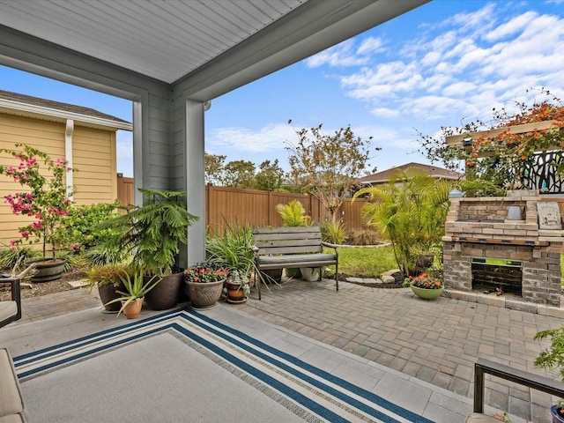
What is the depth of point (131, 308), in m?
2.982
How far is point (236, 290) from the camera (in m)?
3.549
